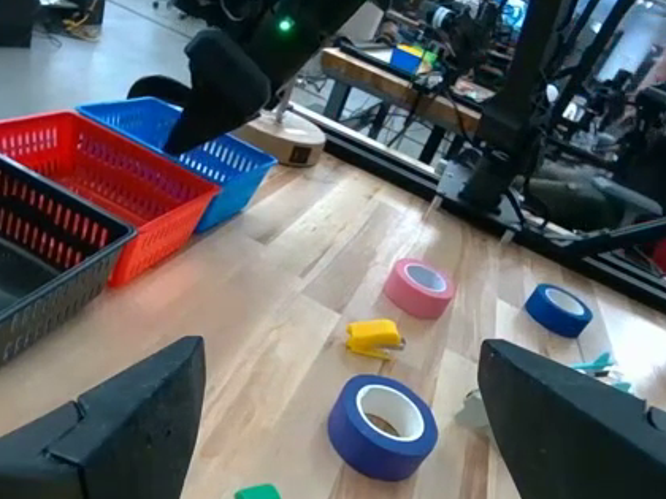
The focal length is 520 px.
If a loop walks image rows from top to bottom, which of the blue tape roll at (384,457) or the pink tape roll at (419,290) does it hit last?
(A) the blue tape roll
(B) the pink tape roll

(A) the blue tape roll

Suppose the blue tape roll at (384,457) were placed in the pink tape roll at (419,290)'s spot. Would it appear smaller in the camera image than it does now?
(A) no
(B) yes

(B) yes

